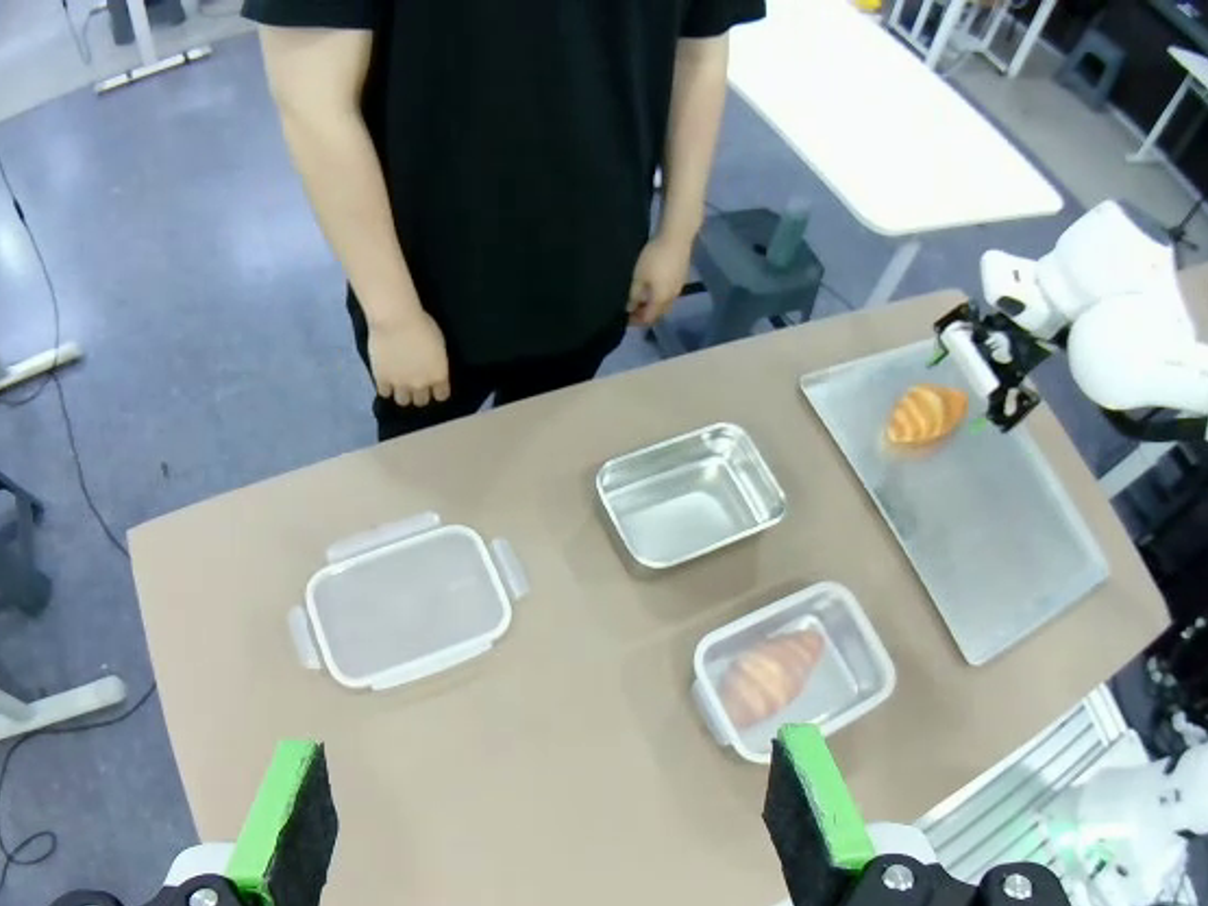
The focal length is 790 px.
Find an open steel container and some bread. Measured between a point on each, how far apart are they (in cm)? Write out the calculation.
Open steel container: at (693, 495), depth ≈ 85.9 cm
Bread: at (923, 417), depth ≈ 89.4 cm
Offset across the image ≈ 32.0 cm
Depth offset = 89.4 - 85.9 = 3.5 cm
Distance = √(offset across the image² + depth offset²) = √(32.0² + 3.5²) = 32.2 cm
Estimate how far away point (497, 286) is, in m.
0.792
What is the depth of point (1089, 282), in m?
0.603
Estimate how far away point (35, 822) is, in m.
1.400
